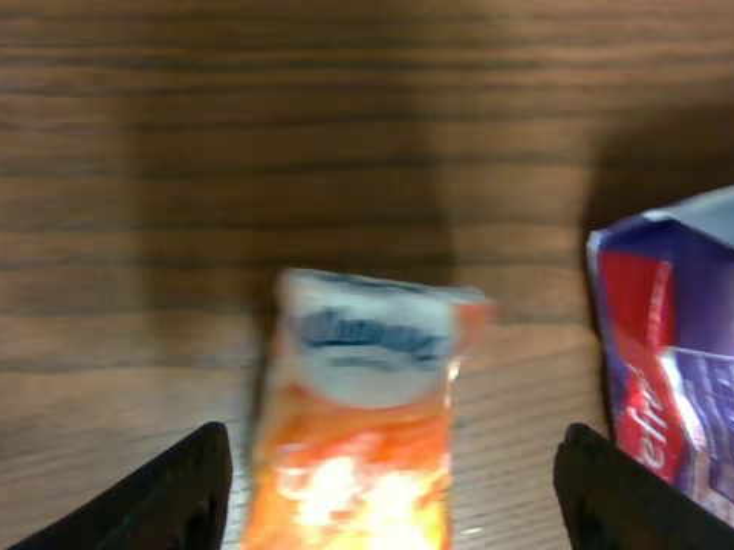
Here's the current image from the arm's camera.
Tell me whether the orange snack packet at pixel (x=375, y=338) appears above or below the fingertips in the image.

Above

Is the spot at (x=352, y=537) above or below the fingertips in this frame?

Below

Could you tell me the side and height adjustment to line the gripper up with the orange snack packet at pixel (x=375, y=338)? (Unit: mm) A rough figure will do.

Left by 3 millimeters, up by 12 millimeters

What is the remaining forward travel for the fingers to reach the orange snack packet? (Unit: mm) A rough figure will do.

Approximately 21 millimeters

